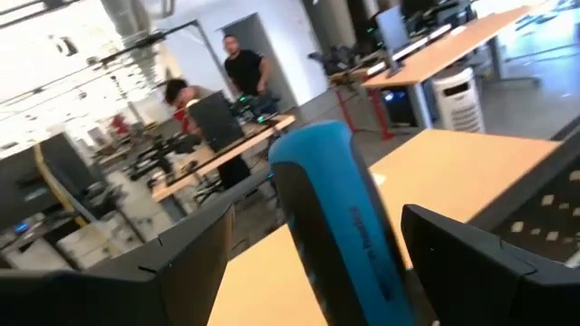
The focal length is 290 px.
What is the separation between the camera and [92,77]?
3.718 m

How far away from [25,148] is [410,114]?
3157mm

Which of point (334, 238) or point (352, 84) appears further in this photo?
point (352, 84)

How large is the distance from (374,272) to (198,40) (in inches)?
125.15

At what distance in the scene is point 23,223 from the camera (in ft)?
6.494

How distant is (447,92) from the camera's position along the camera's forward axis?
56.94 inches

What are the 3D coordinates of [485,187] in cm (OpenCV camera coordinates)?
(53.4, 6.2, 80.8)

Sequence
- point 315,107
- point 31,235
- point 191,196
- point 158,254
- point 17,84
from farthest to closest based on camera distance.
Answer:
point 315,107 > point 17,84 > point 191,196 > point 31,235 > point 158,254

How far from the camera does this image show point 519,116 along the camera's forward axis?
2674 mm

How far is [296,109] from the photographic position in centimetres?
533.5

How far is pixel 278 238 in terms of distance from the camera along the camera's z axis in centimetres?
104.0

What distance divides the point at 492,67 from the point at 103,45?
5000 millimetres

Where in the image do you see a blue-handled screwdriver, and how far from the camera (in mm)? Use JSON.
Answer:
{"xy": [340, 217], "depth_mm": 84}

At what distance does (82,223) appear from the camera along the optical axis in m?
2.068

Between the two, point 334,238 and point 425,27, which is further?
point 425,27

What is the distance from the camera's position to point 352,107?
4.748 metres

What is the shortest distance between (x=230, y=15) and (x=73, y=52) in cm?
224.0

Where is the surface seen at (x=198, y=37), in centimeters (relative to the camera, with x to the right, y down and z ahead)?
(-91.5, -124.8, 284.1)
